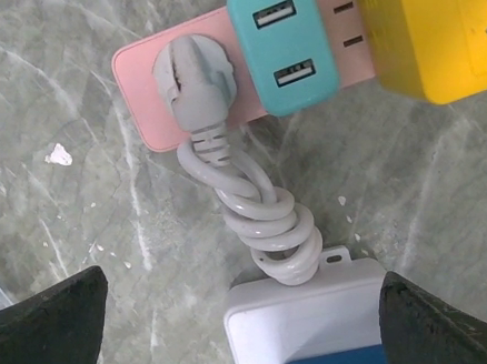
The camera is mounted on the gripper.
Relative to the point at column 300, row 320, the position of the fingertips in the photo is higher.
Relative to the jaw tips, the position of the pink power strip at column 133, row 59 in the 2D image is higher.
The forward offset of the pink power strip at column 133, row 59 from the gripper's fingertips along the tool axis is 8.5 cm.
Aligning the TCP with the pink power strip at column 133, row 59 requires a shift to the left.
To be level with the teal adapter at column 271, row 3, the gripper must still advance 5.9 cm.
